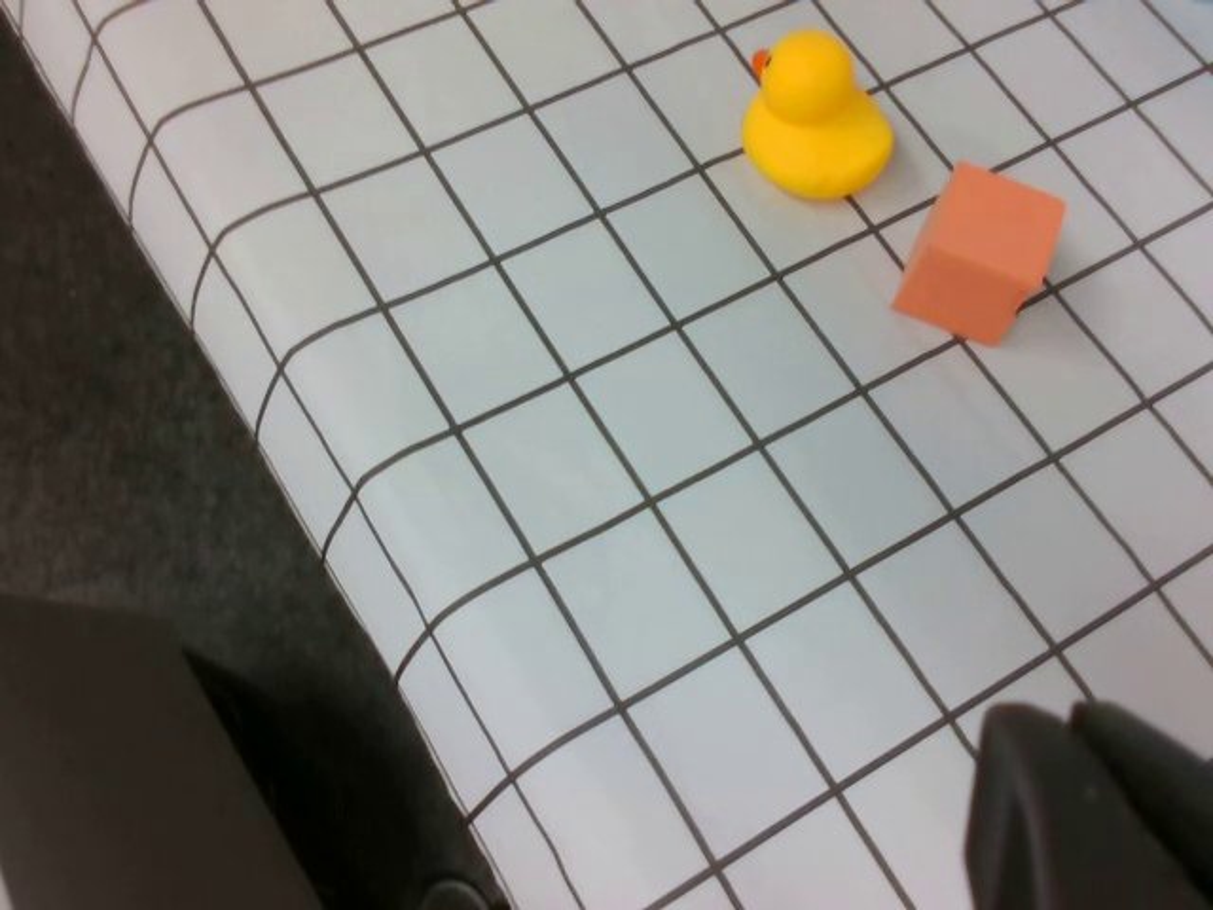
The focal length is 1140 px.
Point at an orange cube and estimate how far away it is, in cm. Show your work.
Position in the image: (978, 249)
Edges: (950, 333), (1013, 180)
Size in pixels = sqrt((1013 - 950)^2 + (333 - 180)^2) = 165 px
Actual size ≈ 5.1 cm
Depth = focal length * actual size / size in pixels = 1140 * 5.1 / 165 = 35.2 cm
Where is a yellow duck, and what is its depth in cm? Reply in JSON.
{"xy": [817, 126], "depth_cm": 37.9}
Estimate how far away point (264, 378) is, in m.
0.38
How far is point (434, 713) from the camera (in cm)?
34.1
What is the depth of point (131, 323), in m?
1.03
